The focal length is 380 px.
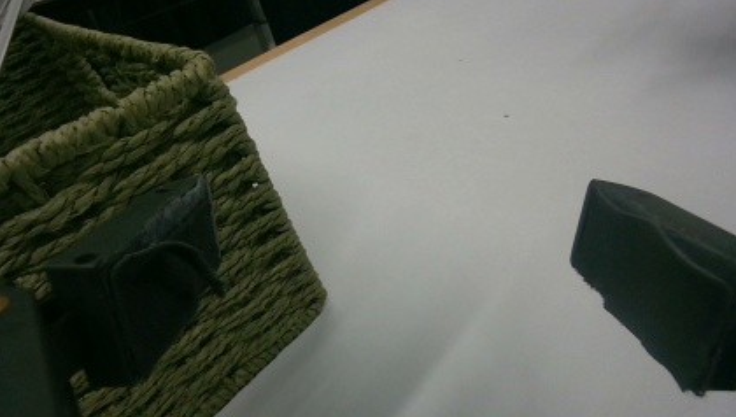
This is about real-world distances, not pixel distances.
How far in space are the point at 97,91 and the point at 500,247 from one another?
315 millimetres

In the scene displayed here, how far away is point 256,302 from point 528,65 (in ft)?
0.988

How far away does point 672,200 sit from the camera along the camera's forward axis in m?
0.189

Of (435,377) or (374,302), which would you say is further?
(374,302)

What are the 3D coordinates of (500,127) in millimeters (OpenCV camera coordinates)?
(93, -57, 266)

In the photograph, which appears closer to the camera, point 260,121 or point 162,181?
point 162,181

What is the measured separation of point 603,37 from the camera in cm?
34.0

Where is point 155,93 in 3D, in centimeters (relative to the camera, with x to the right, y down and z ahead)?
(-5.9, -3.2, 10.5)

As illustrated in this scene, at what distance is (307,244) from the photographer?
0.218 m

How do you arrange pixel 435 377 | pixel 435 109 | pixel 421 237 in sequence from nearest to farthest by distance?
pixel 435 377, pixel 421 237, pixel 435 109

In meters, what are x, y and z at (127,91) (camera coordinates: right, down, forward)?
(-0.129, -0.062, 0.202)

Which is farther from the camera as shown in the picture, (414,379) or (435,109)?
(435,109)

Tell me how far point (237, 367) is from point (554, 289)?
13.9cm

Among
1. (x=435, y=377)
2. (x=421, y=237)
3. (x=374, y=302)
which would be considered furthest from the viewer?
(x=421, y=237)

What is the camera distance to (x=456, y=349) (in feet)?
0.511

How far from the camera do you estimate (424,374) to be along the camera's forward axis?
151mm

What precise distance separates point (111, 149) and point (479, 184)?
184 mm

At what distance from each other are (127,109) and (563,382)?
0.168 m

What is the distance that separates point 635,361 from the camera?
5.46 inches

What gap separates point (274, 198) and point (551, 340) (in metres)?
0.123

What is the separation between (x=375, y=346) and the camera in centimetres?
16.3

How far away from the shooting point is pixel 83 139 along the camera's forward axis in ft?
0.314

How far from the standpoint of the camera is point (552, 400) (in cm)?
13.5
